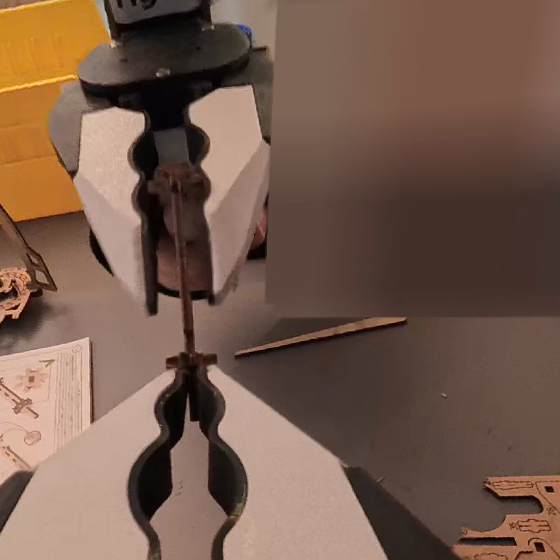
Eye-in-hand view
Range to the spot at (100,415)?
=> roughly 28.0 centimeters
I'm checking: the spot at (1,65) further than 100 centimeters from the camera? Yes or no?
=> no
Depth estimate for the spot at (251,320), please.
=> roughly 34.1 centimeters
